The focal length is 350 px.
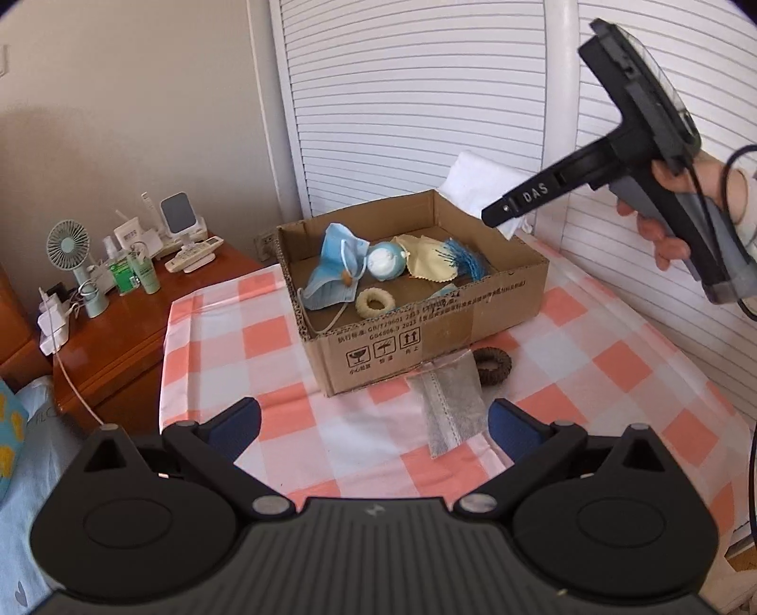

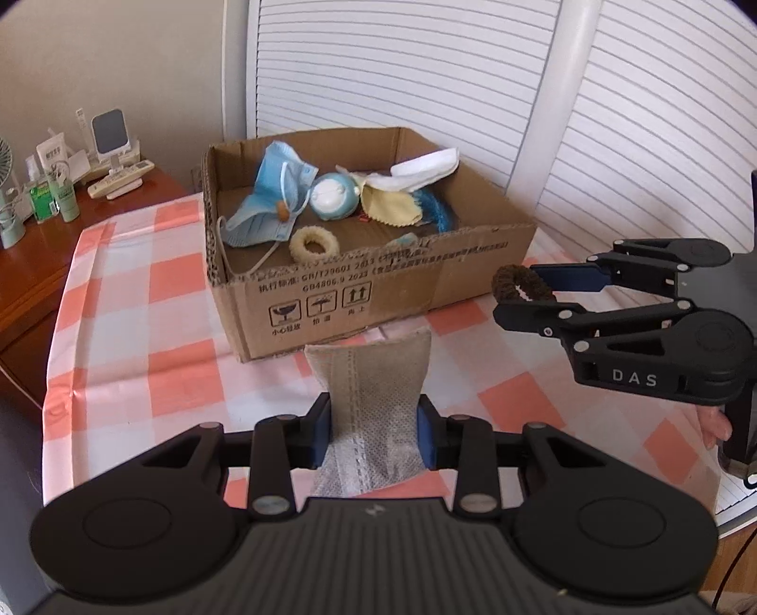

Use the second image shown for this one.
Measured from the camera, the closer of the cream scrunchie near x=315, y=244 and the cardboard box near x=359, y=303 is the cardboard box.
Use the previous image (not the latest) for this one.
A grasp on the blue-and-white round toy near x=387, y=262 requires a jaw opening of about 5 cm.
